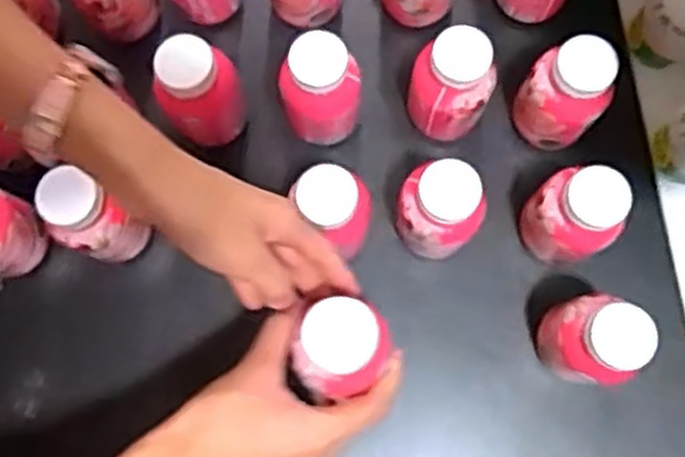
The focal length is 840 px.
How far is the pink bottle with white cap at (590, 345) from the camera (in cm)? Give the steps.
Opposite edges: (535, 340), (659, 340)
Physical span ≈ 8.5 cm
Span in the image = 659 - 535 = 124 px
Depth = focal length · physical span / span in the image = 840 · 8.5 / 124 = 57.6 cm
